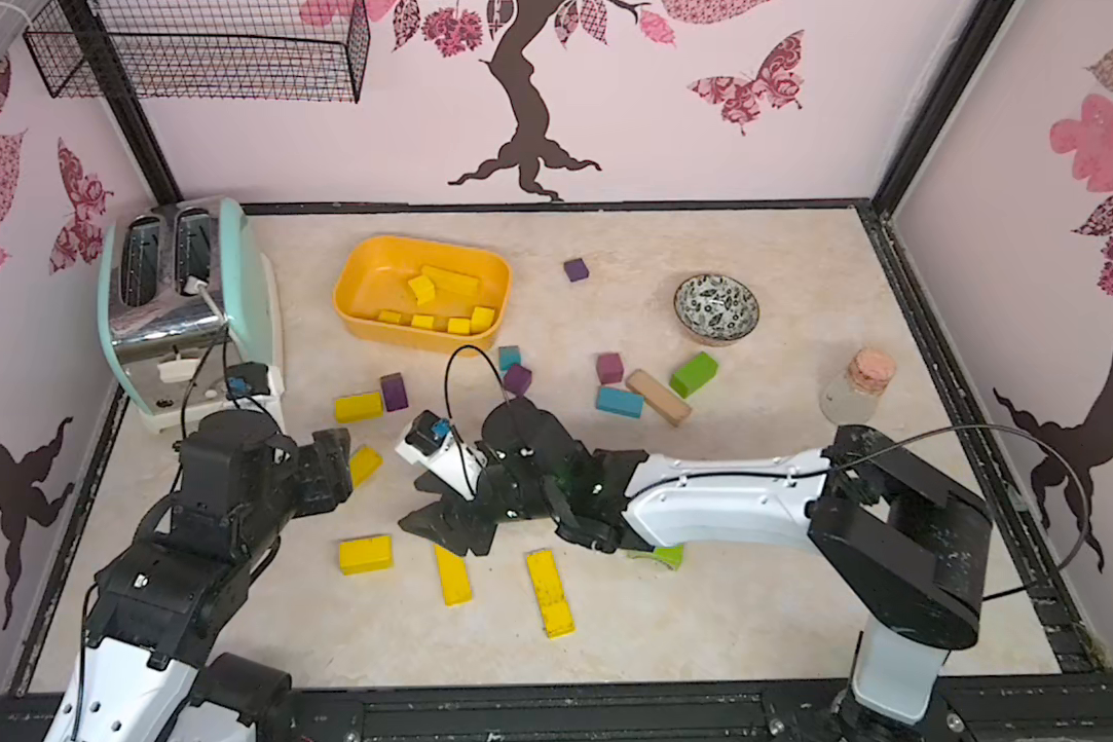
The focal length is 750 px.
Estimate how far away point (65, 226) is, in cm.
96.8
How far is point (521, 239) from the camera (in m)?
1.217
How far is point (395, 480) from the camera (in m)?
0.928
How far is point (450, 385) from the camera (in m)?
1.032
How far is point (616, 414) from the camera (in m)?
0.996
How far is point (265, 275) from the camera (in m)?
1.105
